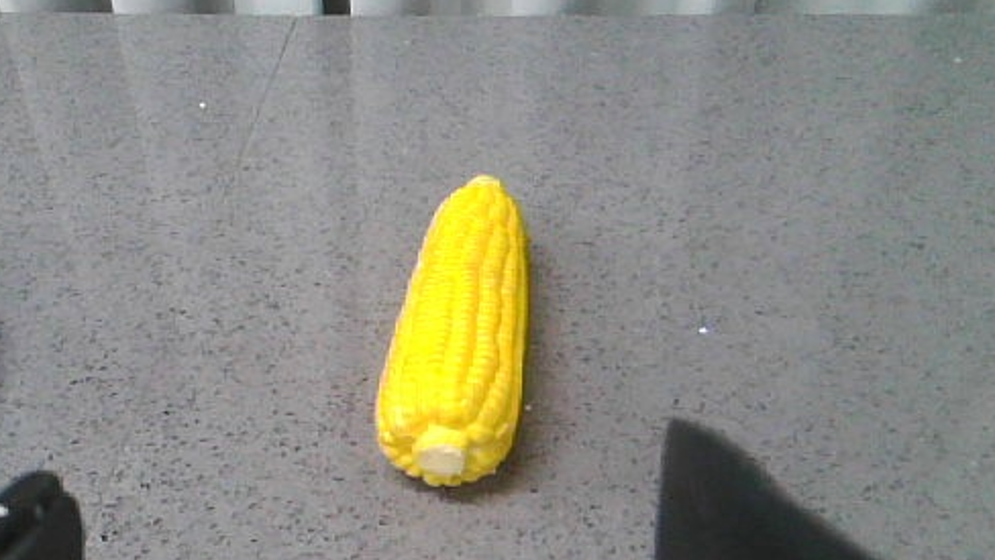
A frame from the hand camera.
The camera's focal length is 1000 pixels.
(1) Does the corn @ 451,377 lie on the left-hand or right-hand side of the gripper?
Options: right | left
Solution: right
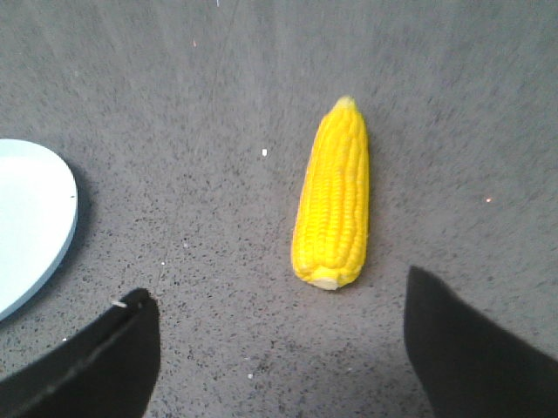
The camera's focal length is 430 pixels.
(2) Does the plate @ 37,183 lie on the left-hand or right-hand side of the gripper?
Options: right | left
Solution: left
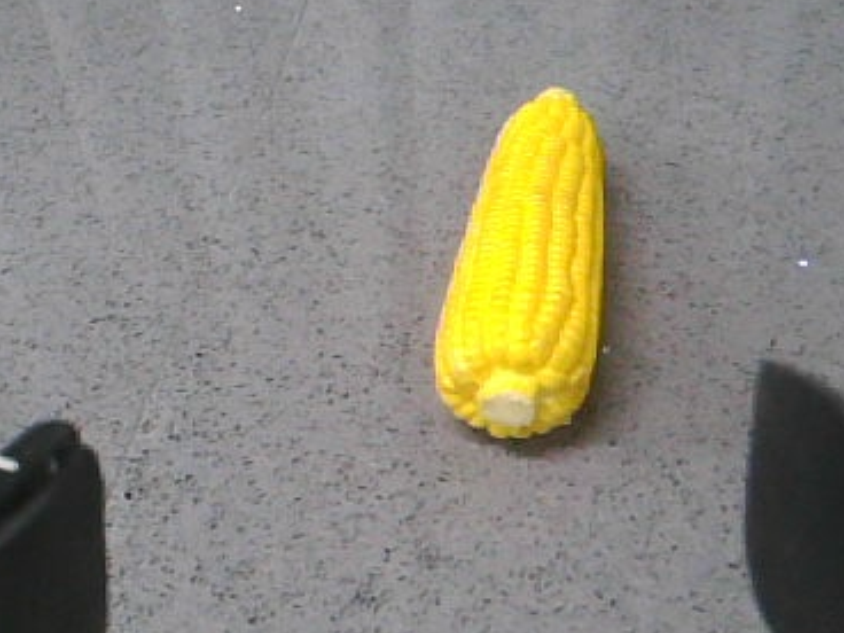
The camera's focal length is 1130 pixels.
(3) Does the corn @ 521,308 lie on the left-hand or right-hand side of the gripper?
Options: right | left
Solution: right
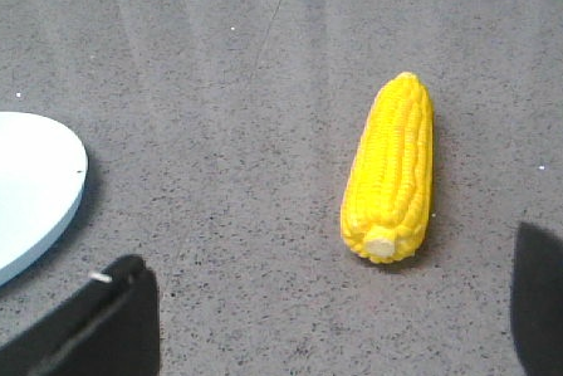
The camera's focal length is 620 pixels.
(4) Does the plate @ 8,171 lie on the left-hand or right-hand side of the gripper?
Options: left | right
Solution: left
